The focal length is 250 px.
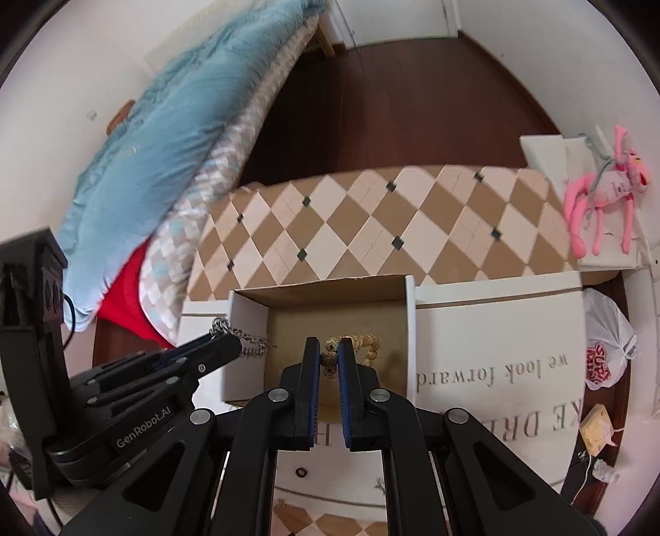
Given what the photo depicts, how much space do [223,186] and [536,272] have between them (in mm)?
584

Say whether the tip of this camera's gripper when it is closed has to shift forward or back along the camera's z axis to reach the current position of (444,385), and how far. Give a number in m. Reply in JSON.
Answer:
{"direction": "forward", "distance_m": 0.091}

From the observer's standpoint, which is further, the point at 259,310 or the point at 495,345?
the point at 259,310

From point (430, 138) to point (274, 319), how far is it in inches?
38.51

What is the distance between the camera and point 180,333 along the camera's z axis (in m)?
0.369

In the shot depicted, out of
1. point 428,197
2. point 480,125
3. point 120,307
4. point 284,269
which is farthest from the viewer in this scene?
point 480,125

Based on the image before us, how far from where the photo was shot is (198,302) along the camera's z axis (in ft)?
1.220

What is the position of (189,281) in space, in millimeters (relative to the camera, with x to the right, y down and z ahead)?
(-242, 2, 398)

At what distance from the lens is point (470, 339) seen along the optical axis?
0.740ft

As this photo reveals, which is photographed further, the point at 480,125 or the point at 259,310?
the point at 480,125

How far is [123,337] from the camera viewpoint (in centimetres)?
119.8

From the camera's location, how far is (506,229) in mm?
242

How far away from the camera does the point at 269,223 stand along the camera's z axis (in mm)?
368

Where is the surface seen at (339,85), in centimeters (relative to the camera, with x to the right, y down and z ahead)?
(7.0, -118.2, 121.3)

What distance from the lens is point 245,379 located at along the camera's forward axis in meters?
0.256

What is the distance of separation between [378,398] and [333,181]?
0.330 metres

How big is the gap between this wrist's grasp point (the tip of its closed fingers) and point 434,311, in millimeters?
162

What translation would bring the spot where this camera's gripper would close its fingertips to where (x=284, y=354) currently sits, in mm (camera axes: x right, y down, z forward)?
(-52, 51, 161)

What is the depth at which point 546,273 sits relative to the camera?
0.210 metres

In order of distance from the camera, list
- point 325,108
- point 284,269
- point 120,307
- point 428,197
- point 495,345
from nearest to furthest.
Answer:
point 495,345
point 428,197
point 284,269
point 120,307
point 325,108

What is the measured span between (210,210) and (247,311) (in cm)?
31.2

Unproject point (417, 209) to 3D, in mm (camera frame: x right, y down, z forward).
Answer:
(110, -87, 292)

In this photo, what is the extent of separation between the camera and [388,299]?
262 millimetres

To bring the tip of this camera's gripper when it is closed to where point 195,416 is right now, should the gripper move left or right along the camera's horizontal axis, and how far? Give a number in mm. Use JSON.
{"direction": "left", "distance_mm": 41}

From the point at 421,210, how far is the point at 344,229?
3.96 inches

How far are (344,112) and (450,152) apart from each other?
59.9cm

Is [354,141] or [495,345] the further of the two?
[354,141]
